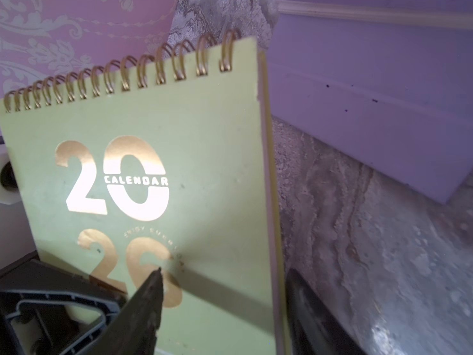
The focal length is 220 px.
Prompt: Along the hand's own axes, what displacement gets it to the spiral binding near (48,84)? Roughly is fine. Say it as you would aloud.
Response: left: eight centimetres, then up: seven centimetres, then forward: four centimetres

